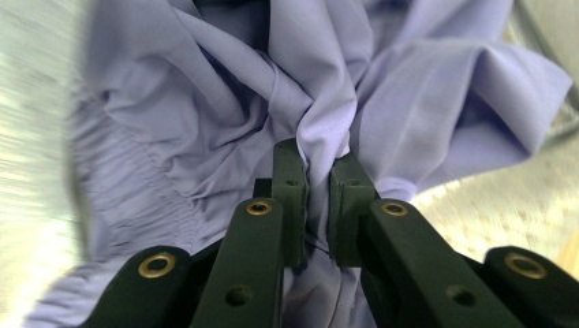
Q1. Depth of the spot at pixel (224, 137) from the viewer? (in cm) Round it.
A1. I'd estimate 12 centimetres.

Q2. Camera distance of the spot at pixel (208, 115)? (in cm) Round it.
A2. About 12 centimetres.

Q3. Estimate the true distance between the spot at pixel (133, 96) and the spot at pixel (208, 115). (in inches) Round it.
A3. Around 1 inch, point to point.

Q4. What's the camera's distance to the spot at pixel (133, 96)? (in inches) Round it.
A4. Around 4 inches.

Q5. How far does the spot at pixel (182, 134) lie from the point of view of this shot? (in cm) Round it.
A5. Looks like 11 centimetres.

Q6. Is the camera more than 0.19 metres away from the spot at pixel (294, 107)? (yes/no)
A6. no

